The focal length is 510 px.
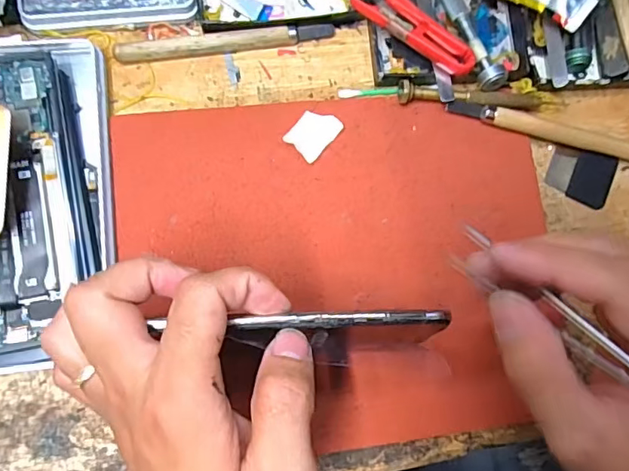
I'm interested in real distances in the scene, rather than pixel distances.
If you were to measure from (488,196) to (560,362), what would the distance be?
146 millimetres

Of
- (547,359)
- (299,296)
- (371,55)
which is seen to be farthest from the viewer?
(371,55)

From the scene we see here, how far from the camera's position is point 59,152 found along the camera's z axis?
28.1 cm

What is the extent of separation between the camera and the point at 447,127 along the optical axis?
316mm

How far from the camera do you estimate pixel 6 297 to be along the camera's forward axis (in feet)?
0.866

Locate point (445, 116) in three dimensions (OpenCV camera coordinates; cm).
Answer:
(8.2, -7.4, 31.7)

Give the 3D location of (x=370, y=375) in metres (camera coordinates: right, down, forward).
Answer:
(0.032, 0.079, 0.286)

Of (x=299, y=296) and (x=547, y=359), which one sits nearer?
(x=547, y=359)

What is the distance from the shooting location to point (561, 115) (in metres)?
0.325

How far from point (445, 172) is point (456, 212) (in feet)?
0.084

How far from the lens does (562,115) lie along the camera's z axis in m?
0.325

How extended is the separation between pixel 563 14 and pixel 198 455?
30.4cm

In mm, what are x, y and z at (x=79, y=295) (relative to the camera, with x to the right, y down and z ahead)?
(-88, 22, 193)

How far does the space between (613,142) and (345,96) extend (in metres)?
0.171

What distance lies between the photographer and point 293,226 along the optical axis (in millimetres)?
298

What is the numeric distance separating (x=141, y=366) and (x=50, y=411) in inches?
4.52

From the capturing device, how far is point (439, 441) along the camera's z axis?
0.290m

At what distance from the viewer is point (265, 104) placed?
0.313 meters

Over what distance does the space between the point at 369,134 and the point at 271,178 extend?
0.066 m

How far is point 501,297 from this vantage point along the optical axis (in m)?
0.194

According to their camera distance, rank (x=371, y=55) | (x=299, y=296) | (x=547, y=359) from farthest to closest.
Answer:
1. (x=371, y=55)
2. (x=299, y=296)
3. (x=547, y=359)

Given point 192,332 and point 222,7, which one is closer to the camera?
point 192,332

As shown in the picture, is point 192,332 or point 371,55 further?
point 371,55
